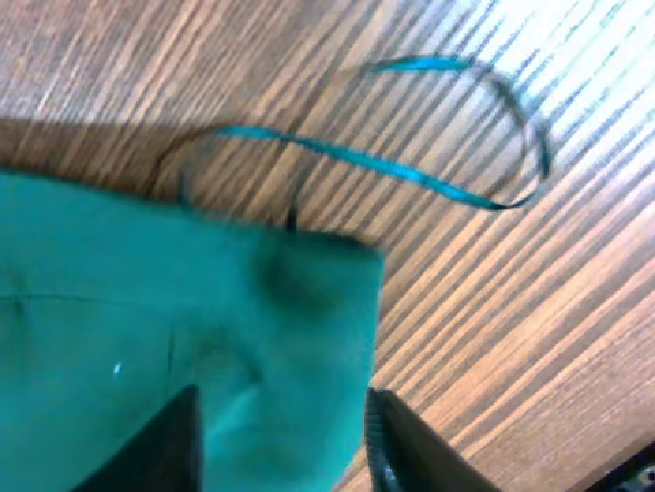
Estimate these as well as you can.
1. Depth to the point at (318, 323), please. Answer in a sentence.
Along the camera's viewing axis, the point at (318, 323) is 134mm out.
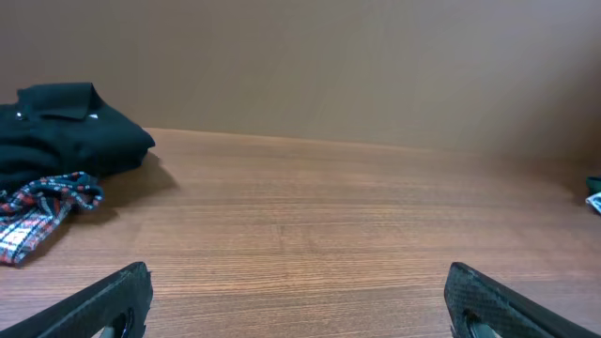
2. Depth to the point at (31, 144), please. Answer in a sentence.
Along the camera's viewing axis, the point at (31, 144) is 315mm out.
